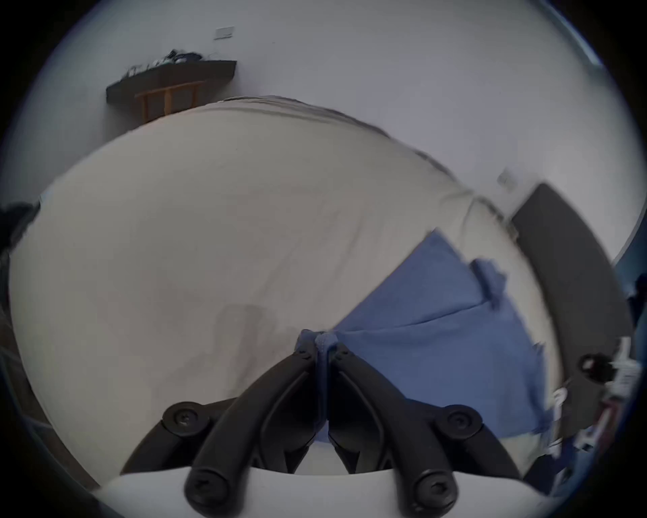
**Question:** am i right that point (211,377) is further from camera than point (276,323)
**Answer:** no

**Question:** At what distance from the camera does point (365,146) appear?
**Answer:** 65.2 cm

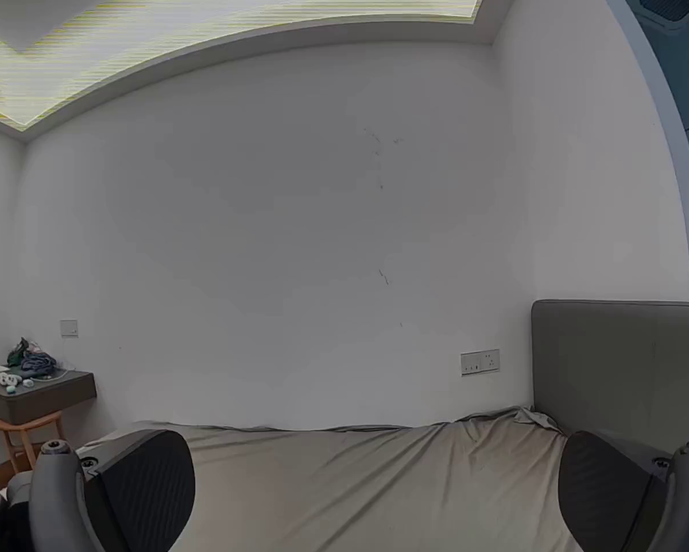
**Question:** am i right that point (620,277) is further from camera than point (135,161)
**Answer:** no

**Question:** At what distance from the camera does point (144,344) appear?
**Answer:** 141.7 cm

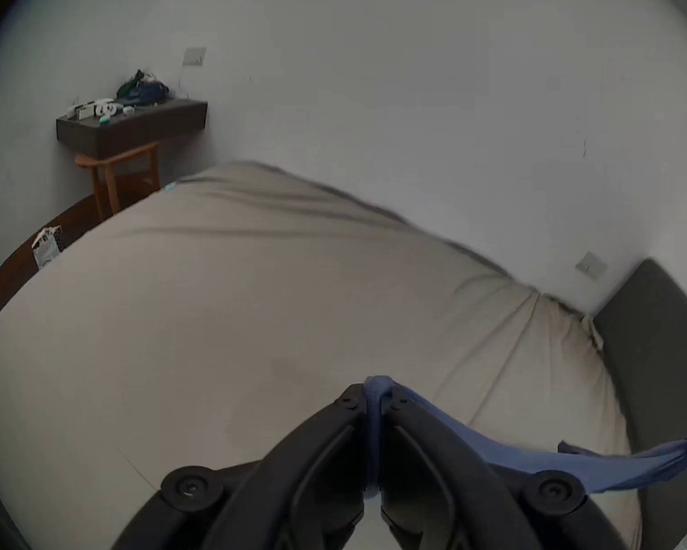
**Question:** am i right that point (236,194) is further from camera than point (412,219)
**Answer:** no

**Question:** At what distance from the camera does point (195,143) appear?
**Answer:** 113.1 cm

